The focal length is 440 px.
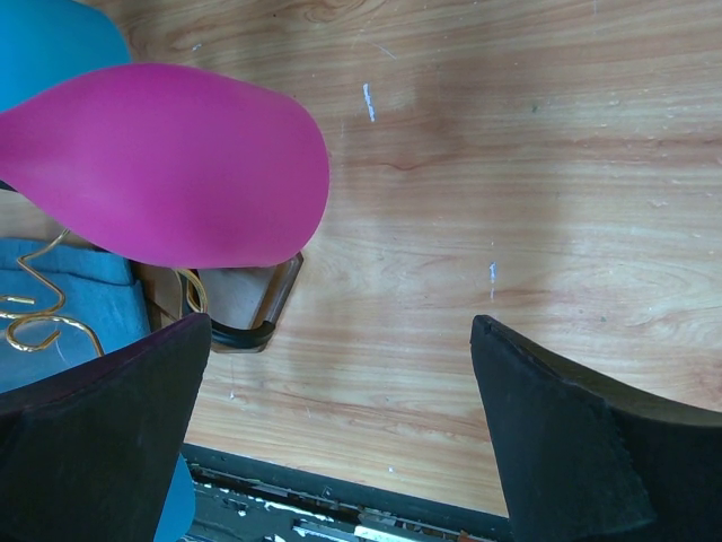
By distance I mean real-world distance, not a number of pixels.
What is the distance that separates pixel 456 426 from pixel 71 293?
1.218 feet

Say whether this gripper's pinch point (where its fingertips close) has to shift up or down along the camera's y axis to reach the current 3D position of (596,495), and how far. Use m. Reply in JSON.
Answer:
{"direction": "down", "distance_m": 0.019}

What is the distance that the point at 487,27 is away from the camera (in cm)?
26.8

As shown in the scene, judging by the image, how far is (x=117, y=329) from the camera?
396mm

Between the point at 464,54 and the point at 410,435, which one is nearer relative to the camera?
the point at 464,54

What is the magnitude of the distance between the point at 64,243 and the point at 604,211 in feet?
1.574

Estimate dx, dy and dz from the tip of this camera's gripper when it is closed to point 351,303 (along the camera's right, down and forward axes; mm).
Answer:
(2, 7, 184)

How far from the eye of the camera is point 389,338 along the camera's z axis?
12.83 inches

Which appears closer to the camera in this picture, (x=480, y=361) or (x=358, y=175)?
(x=480, y=361)

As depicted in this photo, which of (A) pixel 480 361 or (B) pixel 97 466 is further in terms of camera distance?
(A) pixel 480 361

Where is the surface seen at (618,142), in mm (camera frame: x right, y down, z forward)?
(151, -73, 252)

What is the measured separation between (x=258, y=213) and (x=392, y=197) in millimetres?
155

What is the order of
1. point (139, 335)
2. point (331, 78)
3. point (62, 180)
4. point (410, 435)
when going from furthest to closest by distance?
point (139, 335) → point (410, 435) → point (331, 78) → point (62, 180)

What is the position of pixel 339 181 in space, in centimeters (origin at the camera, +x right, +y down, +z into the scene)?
(-1.4, -6.4, 32.1)

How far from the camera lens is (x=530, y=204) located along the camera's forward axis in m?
0.275

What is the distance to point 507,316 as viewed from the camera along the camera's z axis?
0.292 metres

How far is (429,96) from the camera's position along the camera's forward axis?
28.8 cm

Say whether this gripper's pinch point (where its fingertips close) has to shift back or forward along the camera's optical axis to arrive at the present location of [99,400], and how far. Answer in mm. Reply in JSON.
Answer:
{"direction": "back", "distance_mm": 63}

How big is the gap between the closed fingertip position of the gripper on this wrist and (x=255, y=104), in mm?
90

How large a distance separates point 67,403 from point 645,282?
0.942ft

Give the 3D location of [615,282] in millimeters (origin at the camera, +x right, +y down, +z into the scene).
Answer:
(156, 9, 264)

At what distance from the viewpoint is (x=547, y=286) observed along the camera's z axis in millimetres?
279

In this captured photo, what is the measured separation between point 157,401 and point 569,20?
0.285 m

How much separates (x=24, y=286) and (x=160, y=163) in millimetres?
419

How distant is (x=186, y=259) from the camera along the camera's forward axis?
16.7cm

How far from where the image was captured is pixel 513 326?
291 mm

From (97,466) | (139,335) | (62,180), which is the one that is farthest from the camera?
(139,335)
